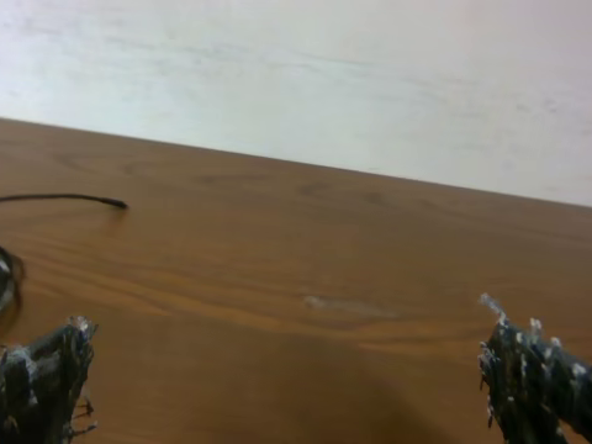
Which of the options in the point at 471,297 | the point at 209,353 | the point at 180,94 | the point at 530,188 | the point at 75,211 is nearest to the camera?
the point at 209,353

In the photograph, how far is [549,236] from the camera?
0.528m

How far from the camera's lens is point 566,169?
602mm

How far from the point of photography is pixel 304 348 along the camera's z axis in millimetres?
313

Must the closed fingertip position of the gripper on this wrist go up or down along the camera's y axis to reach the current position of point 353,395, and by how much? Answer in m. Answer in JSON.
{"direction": "down", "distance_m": 0.088}

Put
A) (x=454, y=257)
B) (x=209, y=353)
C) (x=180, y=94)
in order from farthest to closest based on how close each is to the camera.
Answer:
(x=180, y=94)
(x=454, y=257)
(x=209, y=353)

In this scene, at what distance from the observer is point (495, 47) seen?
1.719 feet

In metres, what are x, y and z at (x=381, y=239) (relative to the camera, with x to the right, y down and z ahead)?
(0.098, 0.020, 0.465)

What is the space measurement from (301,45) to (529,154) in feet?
1.196

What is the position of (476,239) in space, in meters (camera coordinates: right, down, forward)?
(0.218, 0.022, 0.495)

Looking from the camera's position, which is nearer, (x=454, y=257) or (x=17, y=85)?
(x=454, y=257)

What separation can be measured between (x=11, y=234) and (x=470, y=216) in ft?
1.766

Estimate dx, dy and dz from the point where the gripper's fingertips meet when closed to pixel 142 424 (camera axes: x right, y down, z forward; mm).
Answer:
(-90, 92, 148)

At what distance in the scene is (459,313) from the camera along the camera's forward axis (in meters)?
0.375

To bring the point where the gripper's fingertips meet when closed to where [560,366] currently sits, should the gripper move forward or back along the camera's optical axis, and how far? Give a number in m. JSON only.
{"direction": "back", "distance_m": 0.023}

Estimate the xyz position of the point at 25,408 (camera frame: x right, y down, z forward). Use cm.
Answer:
(-5.4, 3.7, 7.7)

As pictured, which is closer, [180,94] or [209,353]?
[209,353]

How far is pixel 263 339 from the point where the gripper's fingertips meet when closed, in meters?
0.228

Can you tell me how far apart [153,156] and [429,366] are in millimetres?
450

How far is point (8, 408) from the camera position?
0.072 metres

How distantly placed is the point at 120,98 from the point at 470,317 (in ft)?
1.787

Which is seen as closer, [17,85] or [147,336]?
[147,336]

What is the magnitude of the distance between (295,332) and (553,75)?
0.489 m

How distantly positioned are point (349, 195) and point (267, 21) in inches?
10.00

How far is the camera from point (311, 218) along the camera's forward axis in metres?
0.481

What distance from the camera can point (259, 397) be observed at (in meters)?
0.271

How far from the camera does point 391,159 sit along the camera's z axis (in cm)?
60.9
